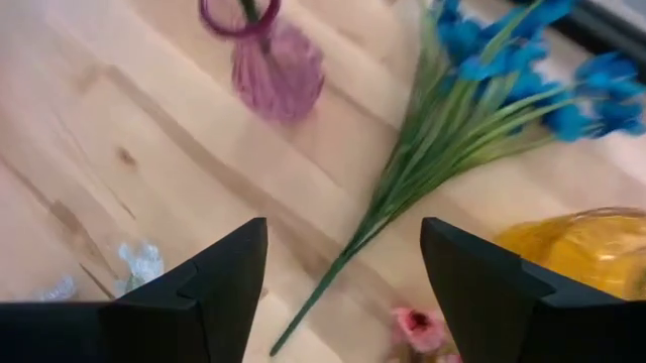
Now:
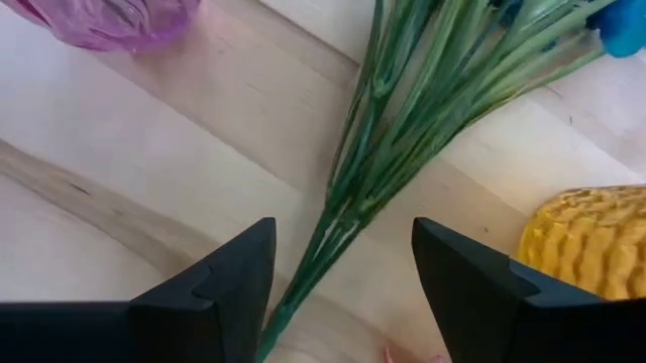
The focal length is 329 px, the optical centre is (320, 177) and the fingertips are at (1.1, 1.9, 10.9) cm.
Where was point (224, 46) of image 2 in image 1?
[327, 120]
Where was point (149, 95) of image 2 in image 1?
[287, 143]
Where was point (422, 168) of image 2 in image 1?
[427, 194]
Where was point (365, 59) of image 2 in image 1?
[403, 131]
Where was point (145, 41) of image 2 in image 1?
[288, 116]
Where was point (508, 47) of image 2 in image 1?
[483, 130]
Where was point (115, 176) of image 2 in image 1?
[264, 183]
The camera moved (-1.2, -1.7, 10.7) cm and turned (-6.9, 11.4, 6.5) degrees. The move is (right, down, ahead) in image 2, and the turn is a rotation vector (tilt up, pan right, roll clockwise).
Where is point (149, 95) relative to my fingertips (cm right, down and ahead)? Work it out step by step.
Match in image 1: (287, 143)
Lens distortion: small
With the camera's turn undone = (287, 143) rotated by (6.9, -11.4, -6.5) degrees = (211, 108)
Shift in x = 211 − 149 = 62 px
Pixels from centre = 211 − 320 = -109 px
Depth = (focal length × move right − pixels from centre × move ahead) / shift = (329 × (-1.2) − (-109) × 10.7) / 62 = (-394.8 − (-1166.3)) / 62 = 771.5 / 62 = 12.4 cm
Right of the camera = (x − centre x) × depth / focal length = (149 − 320) × 12.4 / 329 = -6.4 cm
Down from the camera = (y − centre y) × depth / focal length = (95 − 177) × 12.4 / 329 = -3.1 cm
Offset = (right, down, depth) − fingertips = (-6.4, -3.1, 12.4) − (1.1, 1.9, 10.9) = (-7.5, -5.0, 1.5) cm
Would closing now pinch that exact spot? no
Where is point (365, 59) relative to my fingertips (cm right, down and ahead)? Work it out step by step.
Match in image 1: (403, 131)
Lens distortion: small
With the camera's turn undone = (403, 131) rotated by (6.9, -11.4, -6.5) degrees = (329, 86)
Shift in x = 329 − 365 = -36 px
Pixels from centre = 329 − 320 = 9 px
Depth = (focal length × move right − pixels from centre × move ahead) / shift = (329 × (-1.2) − 9 × 10.7) / (-36) = (-394.8 − 96.3) / (-36) = -491.1 / (-36) = 13.6 cm
Right of the camera = (x − centre x) × depth / focal length = (365 − 320) × 13.6 / 329 = 1.9 cm
Down from the camera = (y − centre y) × depth / focal length = (59 − 177) × 13.6 / 329 = -4.9 cm
Offset = (right, down, depth) − fingertips = (1.9, -4.9, 13.6) − (1.1, 1.9, 10.9) = (0.8, -6.8, 2.7) cm
Would closing now pinch that exact spot? no
